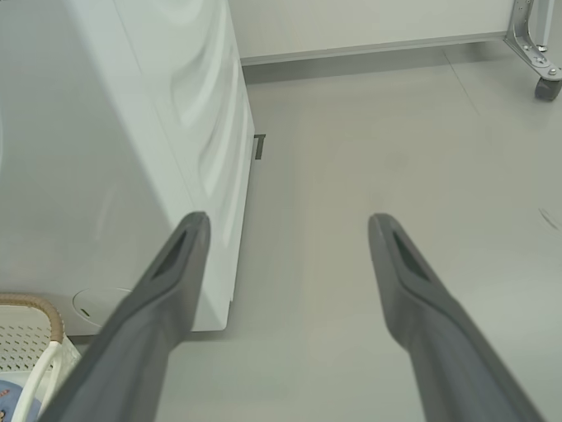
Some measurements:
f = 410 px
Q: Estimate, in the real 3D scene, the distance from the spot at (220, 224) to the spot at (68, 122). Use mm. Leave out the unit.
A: 242
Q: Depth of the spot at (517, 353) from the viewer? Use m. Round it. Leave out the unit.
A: 0.46
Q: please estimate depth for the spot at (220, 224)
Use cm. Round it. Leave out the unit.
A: 49
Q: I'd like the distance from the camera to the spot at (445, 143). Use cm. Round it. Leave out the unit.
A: 72
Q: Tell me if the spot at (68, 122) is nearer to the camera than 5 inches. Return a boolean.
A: False
